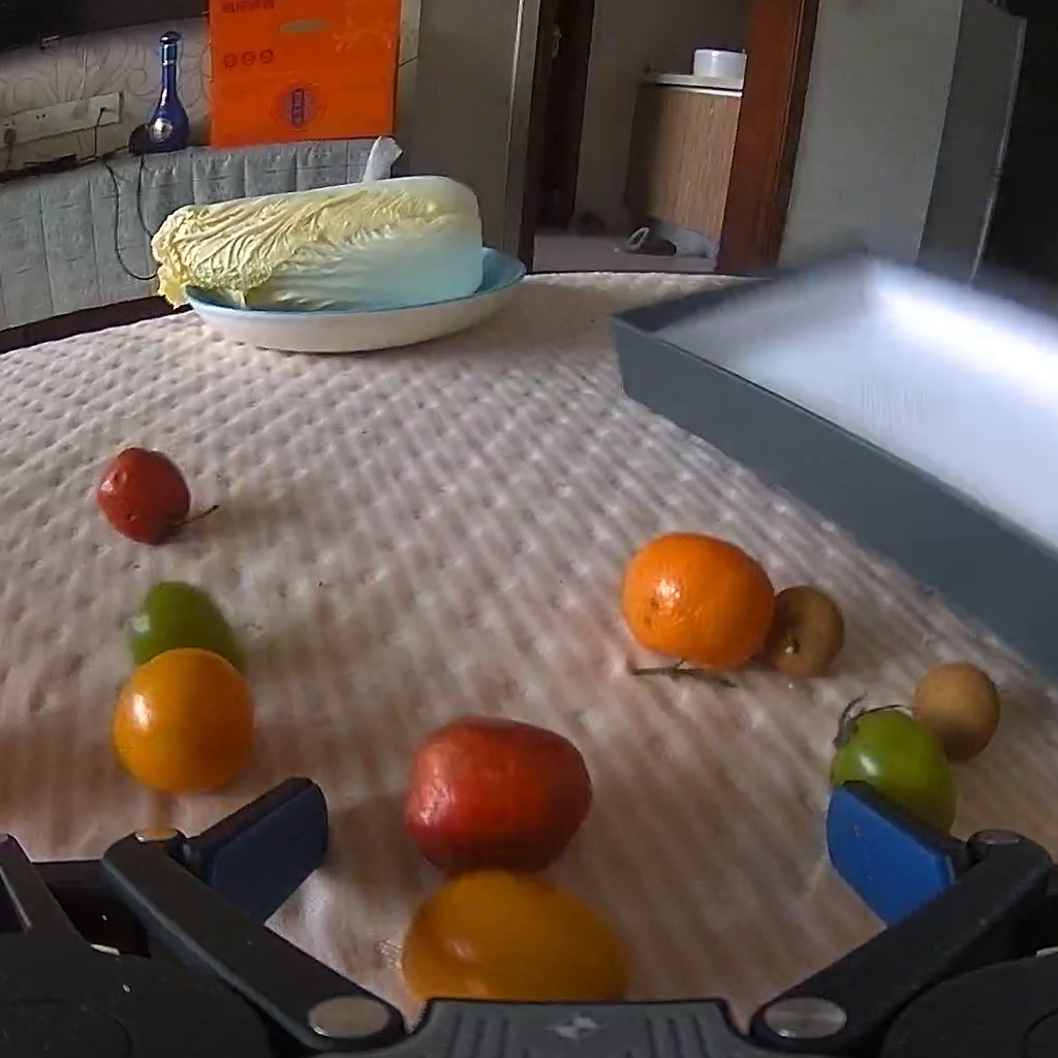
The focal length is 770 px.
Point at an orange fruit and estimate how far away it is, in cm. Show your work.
Location: (697, 600)
Opposite edges: (625, 575), (771, 623)
Apparent size = √((771 − 625)² + (623 − 575)²) = 154 px
Physical size ≈ 4.0 cm
Depth = focal length × physical size / apparent size = 770 × 4.0 / 154 = 20.0 cm
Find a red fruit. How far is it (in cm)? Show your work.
Location: (497, 791)
Opposite edges: (408, 796), (590, 796)
Apparent size = 590 − 408 = 182 px
Physical size ≈ 3.5 cm
Depth = focal length × physical size / apparent size = 770 × 3.5 / 182 = 14.8 cm
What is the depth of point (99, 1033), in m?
0.05
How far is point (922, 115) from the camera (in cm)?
243.2
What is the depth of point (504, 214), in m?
2.05
